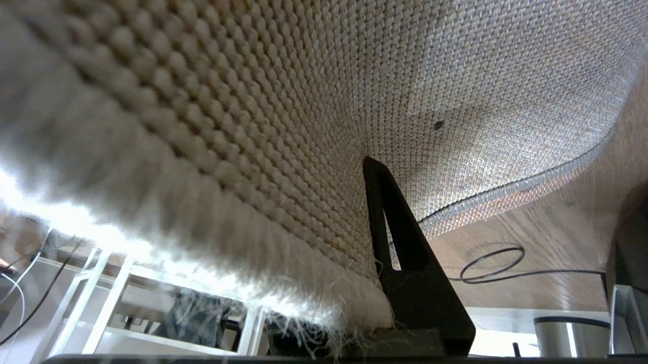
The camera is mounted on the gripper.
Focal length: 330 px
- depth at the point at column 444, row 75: 0.141m
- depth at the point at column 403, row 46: 0.130m
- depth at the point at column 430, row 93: 0.145m
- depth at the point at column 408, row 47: 0.130m
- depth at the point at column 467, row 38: 0.131m
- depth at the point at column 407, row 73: 0.137m
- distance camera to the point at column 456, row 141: 0.166m
